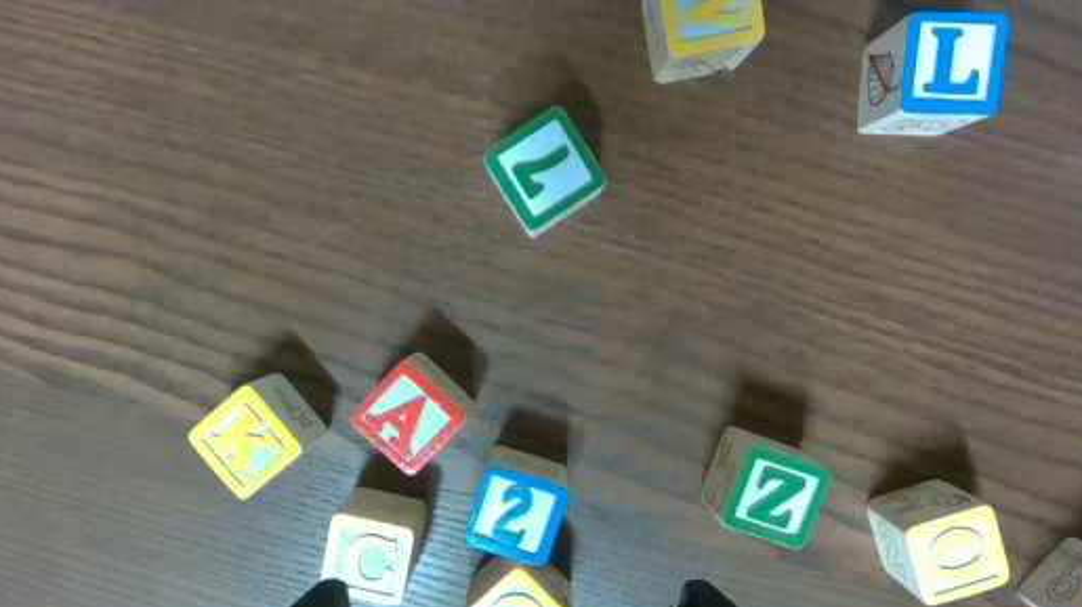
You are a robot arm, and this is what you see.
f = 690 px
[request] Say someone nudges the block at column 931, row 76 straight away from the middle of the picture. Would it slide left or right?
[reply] right
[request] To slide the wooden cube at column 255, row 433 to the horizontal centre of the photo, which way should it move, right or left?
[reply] right
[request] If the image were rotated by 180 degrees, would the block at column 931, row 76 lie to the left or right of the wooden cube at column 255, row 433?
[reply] left
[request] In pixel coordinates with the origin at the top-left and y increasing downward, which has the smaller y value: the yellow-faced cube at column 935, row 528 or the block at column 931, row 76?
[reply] the block
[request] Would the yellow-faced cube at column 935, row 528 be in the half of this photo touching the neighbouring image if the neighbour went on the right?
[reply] yes
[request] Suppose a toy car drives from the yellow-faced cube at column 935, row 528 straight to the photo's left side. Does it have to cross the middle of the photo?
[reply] yes
